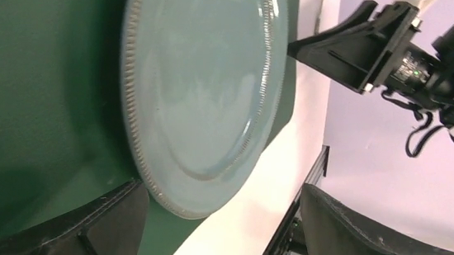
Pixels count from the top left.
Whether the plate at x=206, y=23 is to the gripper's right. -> No.
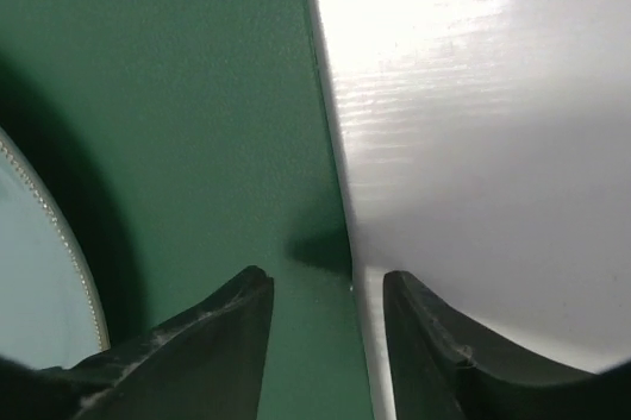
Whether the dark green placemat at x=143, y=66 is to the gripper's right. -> No.
